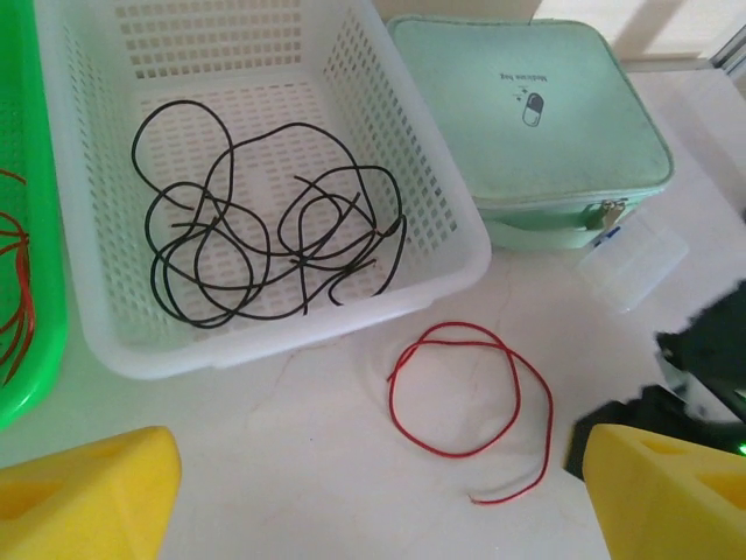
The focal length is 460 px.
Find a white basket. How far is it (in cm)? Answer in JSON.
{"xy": [233, 347], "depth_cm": 26.2}
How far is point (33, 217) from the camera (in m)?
0.279
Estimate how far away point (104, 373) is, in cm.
33.9
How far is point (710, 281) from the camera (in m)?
0.496
